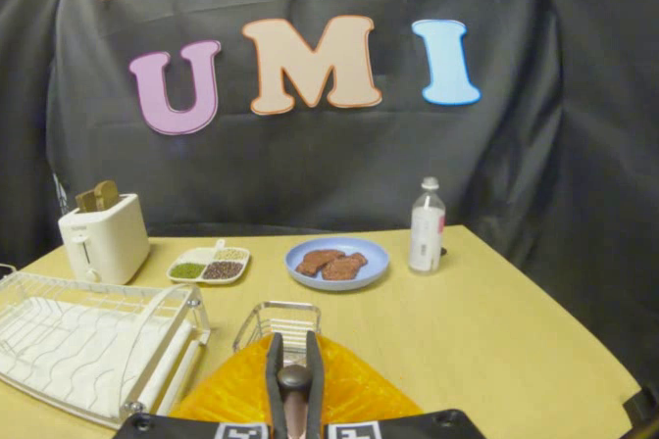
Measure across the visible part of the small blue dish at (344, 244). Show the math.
Physical span ≈ 20.7 cm
Opposite edges: (285, 263), (388, 263)
Span in pixels = 388 - 285 = 103 px
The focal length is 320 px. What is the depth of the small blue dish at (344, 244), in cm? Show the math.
Depth = focal length * physical span / span in pixels = 320 * 20.7 / 103 = 64.3 cm
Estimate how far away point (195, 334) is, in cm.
42.1
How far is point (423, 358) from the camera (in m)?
0.363
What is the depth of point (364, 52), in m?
0.759
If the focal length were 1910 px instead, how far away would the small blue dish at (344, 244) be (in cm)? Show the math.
Depth = focal length * physical span / span in pixels = 1910 * 20.7 / 103 = 383.9 cm
